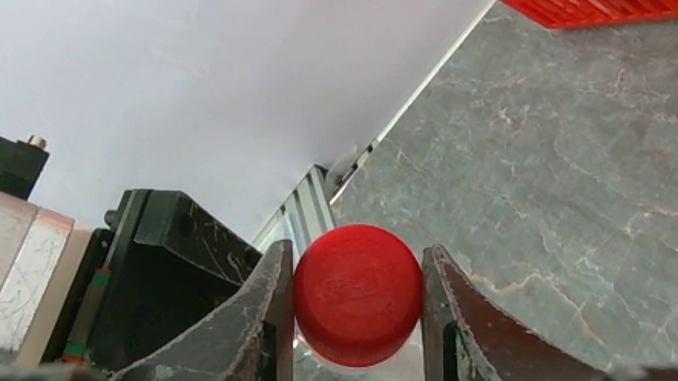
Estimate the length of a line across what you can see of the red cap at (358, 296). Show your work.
True size ≈ 3.2 cm
Edges: (358, 225), (358, 366)
Size in the image = 366 − 225 = 141 px
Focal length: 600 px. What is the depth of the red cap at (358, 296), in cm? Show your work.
Depth = focal length × true size / size in the image = 600 × 3.2 / 141 = 13.6 cm
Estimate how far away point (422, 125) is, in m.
0.62
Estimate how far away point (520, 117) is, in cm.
51.7
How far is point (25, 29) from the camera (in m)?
0.59
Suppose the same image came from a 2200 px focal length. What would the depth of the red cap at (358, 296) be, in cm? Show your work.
Depth = focal length × true size / size in the image = 2200 × 3.2 / 141 = 49.9 cm
